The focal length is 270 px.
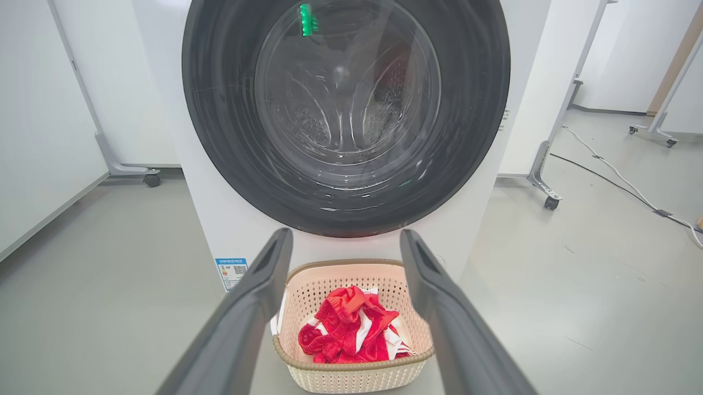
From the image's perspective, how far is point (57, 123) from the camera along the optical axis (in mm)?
789

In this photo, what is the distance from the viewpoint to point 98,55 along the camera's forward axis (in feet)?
2.789

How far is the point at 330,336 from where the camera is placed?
469 mm

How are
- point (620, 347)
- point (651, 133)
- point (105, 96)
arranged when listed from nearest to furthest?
point (620, 347) < point (105, 96) < point (651, 133)

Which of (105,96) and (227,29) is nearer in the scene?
(227,29)

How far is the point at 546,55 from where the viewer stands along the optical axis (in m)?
0.896

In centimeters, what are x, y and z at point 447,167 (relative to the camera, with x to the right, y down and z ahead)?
(15.9, -7.3, 44.5)

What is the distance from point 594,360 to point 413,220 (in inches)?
19.73

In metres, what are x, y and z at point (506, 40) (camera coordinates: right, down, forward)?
(0.200, -0.222, 0.339)

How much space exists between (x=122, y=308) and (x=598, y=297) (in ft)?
3.899

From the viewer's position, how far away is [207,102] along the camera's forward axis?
0.380 metres

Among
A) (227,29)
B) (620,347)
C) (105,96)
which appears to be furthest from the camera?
(105,96)

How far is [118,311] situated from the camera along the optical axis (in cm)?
59.7

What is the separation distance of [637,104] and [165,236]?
376.9cm

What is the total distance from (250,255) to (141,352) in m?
0.282

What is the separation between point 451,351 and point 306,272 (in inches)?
20.17

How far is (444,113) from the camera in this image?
42.0cm

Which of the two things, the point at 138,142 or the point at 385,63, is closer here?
the point at 385,63

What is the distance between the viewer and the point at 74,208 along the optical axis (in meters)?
0.923

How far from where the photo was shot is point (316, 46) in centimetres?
40.4

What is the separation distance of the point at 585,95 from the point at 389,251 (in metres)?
3.274

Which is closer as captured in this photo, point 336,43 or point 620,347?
point 336,43

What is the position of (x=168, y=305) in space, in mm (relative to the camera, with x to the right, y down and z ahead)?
(-429, 220, 619)
